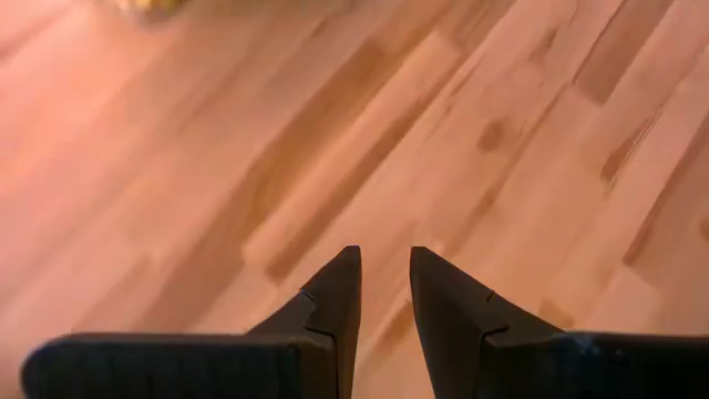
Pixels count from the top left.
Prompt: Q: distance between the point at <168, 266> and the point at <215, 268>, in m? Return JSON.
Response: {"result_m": 0.037}

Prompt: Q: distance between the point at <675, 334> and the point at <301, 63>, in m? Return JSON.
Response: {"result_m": 0.410}

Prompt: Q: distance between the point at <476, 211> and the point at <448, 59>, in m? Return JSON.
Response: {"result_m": 0.150}

